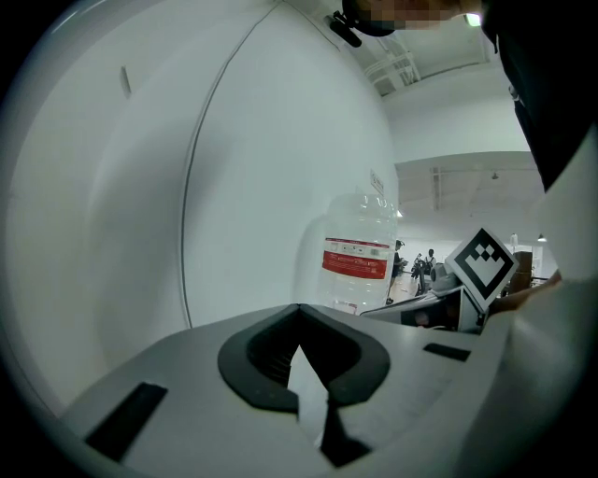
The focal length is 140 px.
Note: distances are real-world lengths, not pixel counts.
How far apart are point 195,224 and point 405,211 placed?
6.898 meters

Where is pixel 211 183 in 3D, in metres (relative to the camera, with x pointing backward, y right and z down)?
(-0.307, -0.221, -0.138)

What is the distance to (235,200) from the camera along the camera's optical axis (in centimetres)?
34.9

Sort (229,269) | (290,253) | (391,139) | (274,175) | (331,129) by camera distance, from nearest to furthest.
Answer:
(229,269) < (274,175) < (290,253) < (331,129) < (391,139)

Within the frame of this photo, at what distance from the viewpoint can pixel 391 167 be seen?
1172mm

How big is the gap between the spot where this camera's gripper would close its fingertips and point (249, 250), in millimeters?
309

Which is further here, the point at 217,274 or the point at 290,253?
the point at 290,253

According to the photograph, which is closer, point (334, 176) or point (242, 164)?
point (242, 164)

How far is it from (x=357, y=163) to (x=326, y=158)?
28.8 centimetres

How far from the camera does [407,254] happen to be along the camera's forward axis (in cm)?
497.2

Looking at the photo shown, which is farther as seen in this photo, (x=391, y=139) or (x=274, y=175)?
(x=391, y=139)

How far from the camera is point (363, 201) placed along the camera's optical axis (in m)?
0.377

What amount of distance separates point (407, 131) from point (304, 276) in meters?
2.063

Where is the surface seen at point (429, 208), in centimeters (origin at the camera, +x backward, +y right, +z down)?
(-461.7, 541.0, -124.5)

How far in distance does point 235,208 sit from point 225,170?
10.7cm

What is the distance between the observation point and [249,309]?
38.4 cm

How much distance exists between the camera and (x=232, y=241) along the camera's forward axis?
1.148 feet

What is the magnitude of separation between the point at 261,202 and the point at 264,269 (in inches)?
7.88

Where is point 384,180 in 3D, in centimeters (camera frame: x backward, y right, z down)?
(-102.4, 70.3, -48.1)

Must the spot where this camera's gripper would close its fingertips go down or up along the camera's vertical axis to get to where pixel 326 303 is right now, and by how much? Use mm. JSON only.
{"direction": "down", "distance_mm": 197}

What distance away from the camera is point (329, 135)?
57.1 centimetres

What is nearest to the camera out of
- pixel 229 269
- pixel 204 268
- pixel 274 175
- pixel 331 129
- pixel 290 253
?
pixel 204 268

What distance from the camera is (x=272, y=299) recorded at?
431 mm

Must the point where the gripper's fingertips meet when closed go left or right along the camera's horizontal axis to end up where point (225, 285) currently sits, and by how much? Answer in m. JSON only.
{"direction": "left", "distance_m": 0.206}

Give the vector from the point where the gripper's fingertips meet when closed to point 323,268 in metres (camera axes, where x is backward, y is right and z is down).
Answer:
(-0.329, 0.068, 0.043)

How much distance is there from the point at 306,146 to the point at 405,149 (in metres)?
1.533

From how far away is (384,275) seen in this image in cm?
35.4
